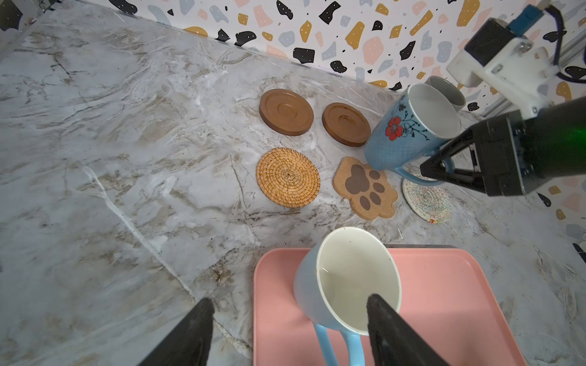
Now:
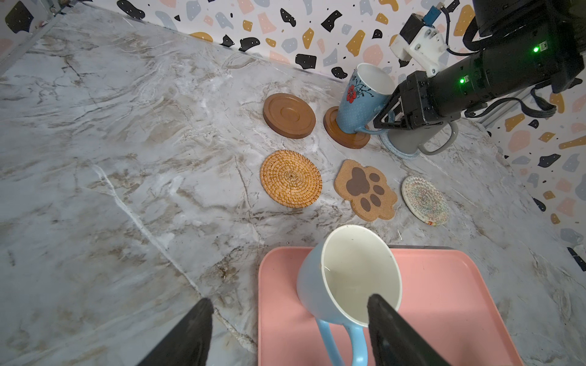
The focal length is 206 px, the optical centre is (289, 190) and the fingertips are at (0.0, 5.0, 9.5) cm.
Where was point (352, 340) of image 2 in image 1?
[349, 348]
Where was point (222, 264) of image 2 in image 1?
[217, 267]
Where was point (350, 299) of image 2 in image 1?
[347, 304]
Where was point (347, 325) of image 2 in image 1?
[344, 332]
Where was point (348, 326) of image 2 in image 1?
[345, 333]
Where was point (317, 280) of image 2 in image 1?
[313, 285]
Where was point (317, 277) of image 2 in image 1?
[313, 282]
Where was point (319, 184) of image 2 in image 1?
[317, 183]
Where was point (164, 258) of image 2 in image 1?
[156, 262]
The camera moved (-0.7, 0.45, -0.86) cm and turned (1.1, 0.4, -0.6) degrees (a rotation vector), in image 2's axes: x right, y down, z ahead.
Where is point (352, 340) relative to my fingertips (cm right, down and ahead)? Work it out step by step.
In image 1: (349, 348)
Lens distortion: small
Without the rotation = (349, 348) rotated by (-1.1, -0.4, 0.6) degrees = (347, 355)
Shift in y = 355 − 340 = 15 px
Pixels from centre = 355 − 190 = 165 px
Depth = (focal length × move down − pixels from centre × move ahead) ÷ shift = (206 × 0.45 − 165 × (-0.86)) ÷ 15 = (92.7 − (-141.9)) ÷ 15 = 234.6 ÷ 15 = 15.6 cm
Right of the camera ≈ 4.8 cm
Down from the camera ≈ 10.6 cm
Offset = (right, down, depth) − fingertips = (4.8, 10.6, 15.6) − (0.0, 5.0, 9.5) = (4.8, 5.6, 6.1) cm
Between the fingers? no
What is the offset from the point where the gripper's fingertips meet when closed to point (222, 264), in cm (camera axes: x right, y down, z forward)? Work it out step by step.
In image 1: (217, 267)
Lens distortion: small
Without the rotation = (217, 267) rotated by (-1.1, -0.4, 0.6) degrees = (214, 271)
Shift in x = 214 − 222 = -8 px, too small to triangulate
Estimated depth ≈ 25.2 cm
Right of the camera ≈ -8.2 cm
Down from the camera ≈ 8.5 cm
Offset = (right, down, depth) − fingertips = (-8.2, 8.5, 25.2) − (0.0, 5.0, 9.5) = (-8.2, 3.5, 15.7) cm
Between the fingers? no
